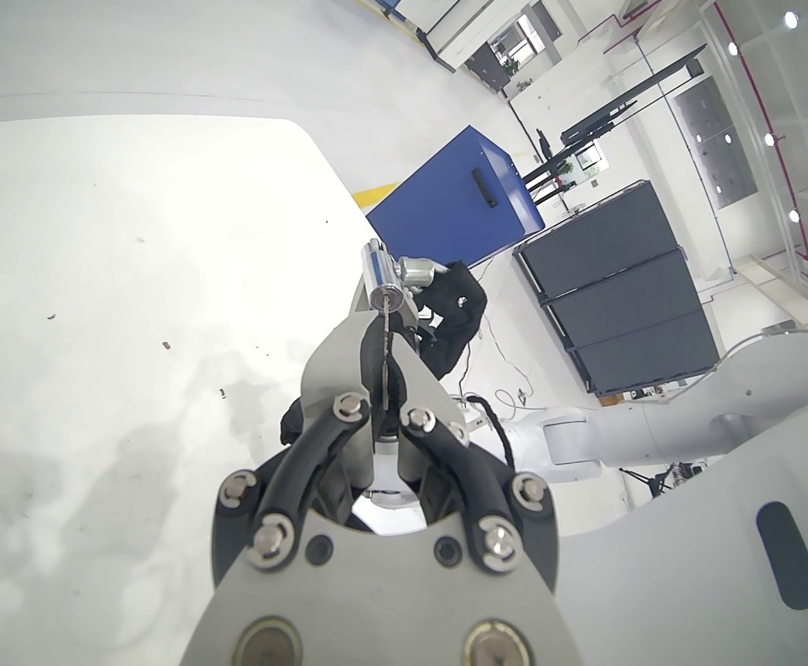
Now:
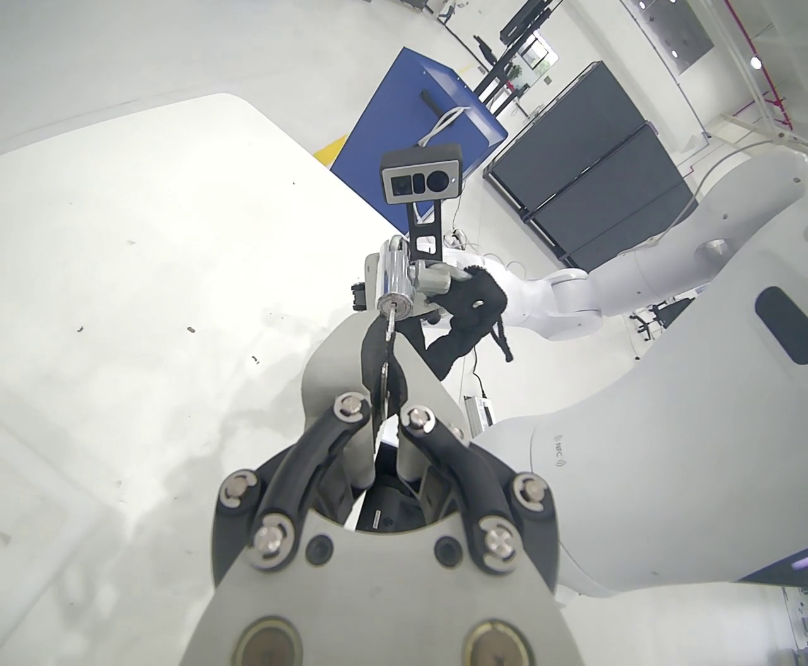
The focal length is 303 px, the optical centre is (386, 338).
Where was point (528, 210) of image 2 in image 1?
[547, 297]
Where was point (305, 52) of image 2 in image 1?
[381, 100]
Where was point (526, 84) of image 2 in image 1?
[574, 182]
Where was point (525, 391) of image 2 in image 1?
hidden
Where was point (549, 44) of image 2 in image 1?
[604, 152]
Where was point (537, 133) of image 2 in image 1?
[573, 229]
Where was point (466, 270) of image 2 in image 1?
moved
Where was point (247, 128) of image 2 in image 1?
[299, 159]
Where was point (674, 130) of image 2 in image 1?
[703, 258]
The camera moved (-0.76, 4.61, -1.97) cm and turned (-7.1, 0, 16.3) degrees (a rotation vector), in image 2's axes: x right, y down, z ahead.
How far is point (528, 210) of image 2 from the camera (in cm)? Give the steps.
Same point in image 1: (547, 297)
Lens distortion: small
With the camera's turn undone = (547, 297) rotated by (7.1, 0, -16.3) degrees = (529, 213)
Disparity in y = 213 - 210 = 3 px, too small to triangulate
Depth ≈ 359.8 cm
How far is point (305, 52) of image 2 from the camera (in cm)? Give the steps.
Same point in image 1: (381, 100)
Lens distortion: too large to triangulate
Depth ≈ 244.7 cm
